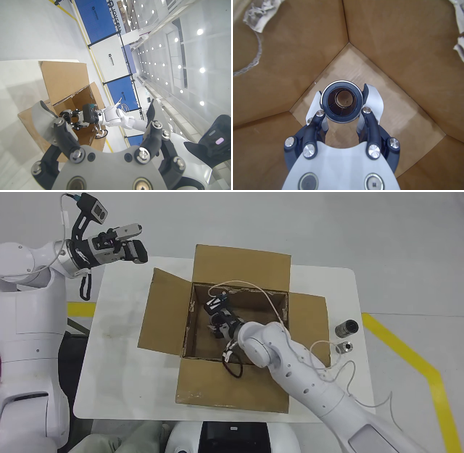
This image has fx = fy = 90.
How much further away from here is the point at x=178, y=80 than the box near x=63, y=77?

4.94 m

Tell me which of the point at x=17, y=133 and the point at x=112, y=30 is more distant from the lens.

the point at x=112, y=30

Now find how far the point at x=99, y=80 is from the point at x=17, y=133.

2.94 m

